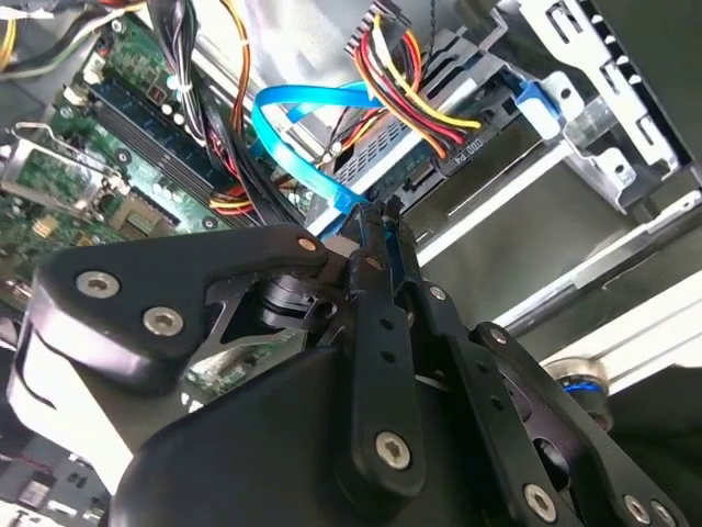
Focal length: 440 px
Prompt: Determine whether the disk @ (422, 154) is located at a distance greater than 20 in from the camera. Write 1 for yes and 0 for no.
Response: 0

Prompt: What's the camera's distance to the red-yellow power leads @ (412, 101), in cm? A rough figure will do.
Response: 15 cm.

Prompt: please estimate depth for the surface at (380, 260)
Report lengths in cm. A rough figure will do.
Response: 12 cm.

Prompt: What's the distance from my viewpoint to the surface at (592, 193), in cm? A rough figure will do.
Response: 21 cm.

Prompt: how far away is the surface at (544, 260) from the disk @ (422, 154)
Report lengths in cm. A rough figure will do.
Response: 9 cm.

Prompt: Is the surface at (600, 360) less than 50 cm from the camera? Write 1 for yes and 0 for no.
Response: 1

